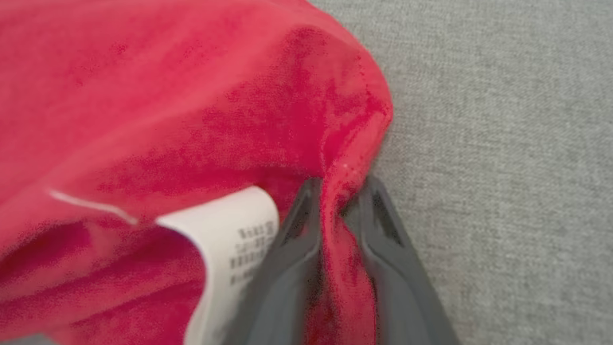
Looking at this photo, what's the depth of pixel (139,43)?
11.1cm.
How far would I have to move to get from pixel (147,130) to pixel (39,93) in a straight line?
4.3cm.
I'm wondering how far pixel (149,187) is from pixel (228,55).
4.0cm.
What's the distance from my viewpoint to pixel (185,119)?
8.7cm.
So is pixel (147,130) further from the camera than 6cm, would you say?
Yes.
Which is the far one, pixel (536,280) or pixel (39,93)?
Pixel (39,93).
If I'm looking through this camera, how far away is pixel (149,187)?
8.3cm.
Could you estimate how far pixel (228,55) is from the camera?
10.3cm.
